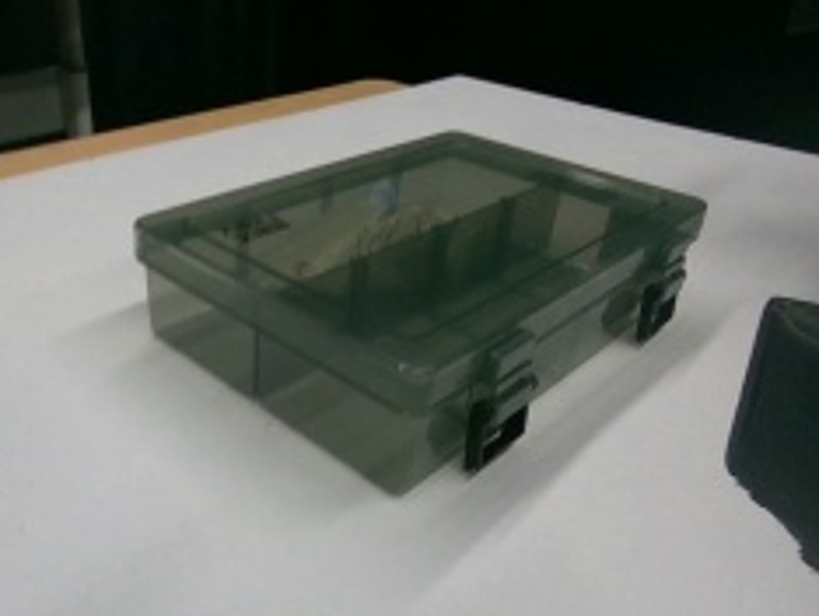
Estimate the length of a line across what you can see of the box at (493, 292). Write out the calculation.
Actual span ≈ 19.5 cm
Edges: (215, 370), (693, 237)
Apparent span = sqrt((693 - 215)^2 + (370 - 237)^2) = 496 px
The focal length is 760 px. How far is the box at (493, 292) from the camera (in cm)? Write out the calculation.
Depth = focal length * actual span / apparent span = 760 * 19.5 / 496 = 29.9 cm
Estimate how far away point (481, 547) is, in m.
0.210
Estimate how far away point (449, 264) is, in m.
0.316
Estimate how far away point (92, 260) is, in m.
0.349
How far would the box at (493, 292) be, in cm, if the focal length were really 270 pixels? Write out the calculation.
Depth = focal length * actual span / apparent span = 270 * 19.5 / 496 = 10.6 cm
